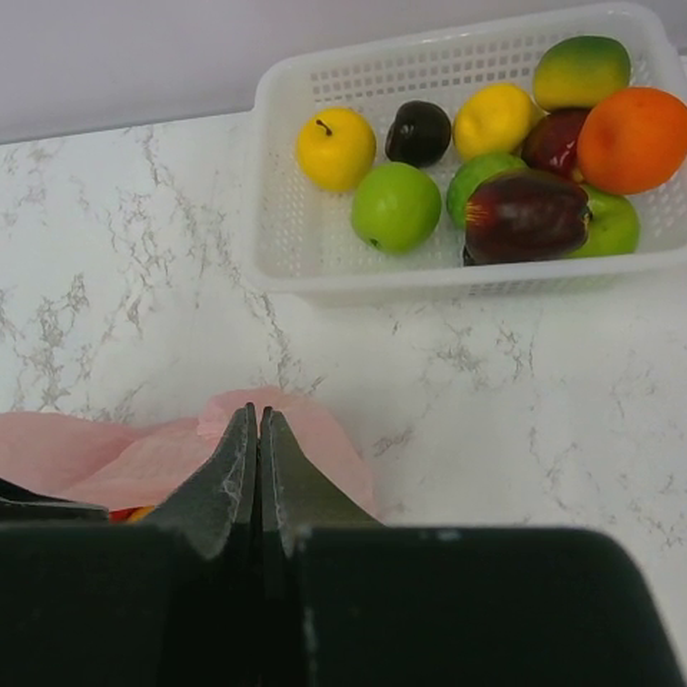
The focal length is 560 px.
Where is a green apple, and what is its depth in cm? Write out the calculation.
Pixel: (398, 199)
Opposite edges: (376, 247), (416, 167)
Apparent size = sqrt((416 - 376)^2 + (247 - 167)^2) = 89 px
Actual size: about 7.6 cm
Depth = focal length * actual size / apparent size = 560 * 7.6 / 89 = 47.8 cm
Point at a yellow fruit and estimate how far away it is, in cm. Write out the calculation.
Pixel: (337, 143)
Opposite edges: (308, 177), (365, 120)
Apparent size = sqrt((365 - 308)^2 + (177 - 120)^2) = 81 px
Actual size: about 7.5 cm
Depth = focal length * actual size / apparent size = 560 * 7.5 / 81 = 51.9 cm
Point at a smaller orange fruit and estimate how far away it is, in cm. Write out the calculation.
Pixel: (636, 136)
Opposite edges: (584, 123), (683, 159)
Apparent size = sqrt((683 - 584)^2 + (159 - 123)^2) = 105 px
Actual size: about 7.2 cm
Depth = focal length * actual size / apparent size = 560 * 7.2 / 105 = 38.4 cm
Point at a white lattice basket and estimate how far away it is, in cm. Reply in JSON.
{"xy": [305, 251], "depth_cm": 56.1}
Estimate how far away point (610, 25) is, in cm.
47.0
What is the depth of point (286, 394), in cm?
51.5
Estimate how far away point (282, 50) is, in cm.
62.6
